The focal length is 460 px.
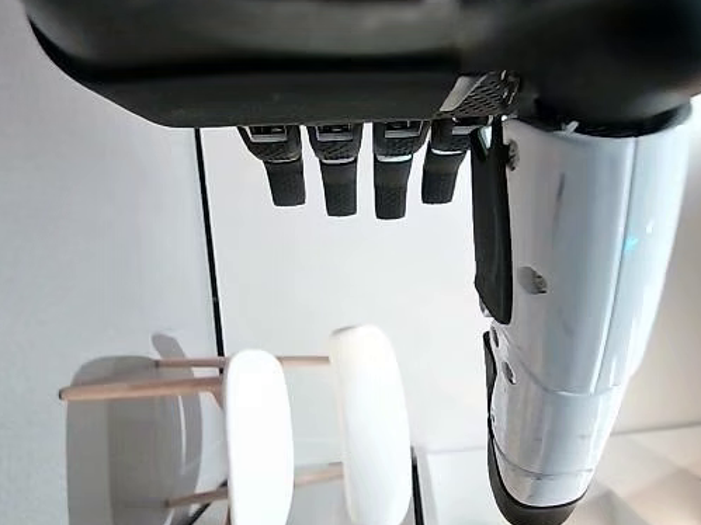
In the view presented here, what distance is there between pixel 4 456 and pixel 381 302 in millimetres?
950

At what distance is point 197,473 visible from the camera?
1.29m

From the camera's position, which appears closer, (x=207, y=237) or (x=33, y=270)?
(x=33, y=270)

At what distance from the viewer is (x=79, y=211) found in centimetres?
92.3

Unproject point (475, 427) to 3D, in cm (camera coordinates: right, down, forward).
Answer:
(37.1, 48.8, 134.6)

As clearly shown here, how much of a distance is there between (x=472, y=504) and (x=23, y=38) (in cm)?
149.4

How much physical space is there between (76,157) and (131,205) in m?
0.20

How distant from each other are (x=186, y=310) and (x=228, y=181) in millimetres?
438

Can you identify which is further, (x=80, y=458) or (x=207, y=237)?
(x=207, y=237)

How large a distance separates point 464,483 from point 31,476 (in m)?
1.02

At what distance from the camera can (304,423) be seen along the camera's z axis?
1.41m

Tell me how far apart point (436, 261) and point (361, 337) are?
0.54 m

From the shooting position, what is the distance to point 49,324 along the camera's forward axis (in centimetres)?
82.2

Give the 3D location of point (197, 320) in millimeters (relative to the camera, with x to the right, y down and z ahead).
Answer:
(-467, 177, 1403)

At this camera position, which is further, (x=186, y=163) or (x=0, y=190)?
(x=186, y=163)

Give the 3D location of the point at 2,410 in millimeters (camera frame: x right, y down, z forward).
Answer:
(-526, 223, 709)

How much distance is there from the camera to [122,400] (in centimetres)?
100.7

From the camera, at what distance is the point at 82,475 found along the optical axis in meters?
0.86

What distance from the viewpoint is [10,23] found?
795 millimetres

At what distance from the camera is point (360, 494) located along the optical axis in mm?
904

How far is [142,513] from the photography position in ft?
3.38
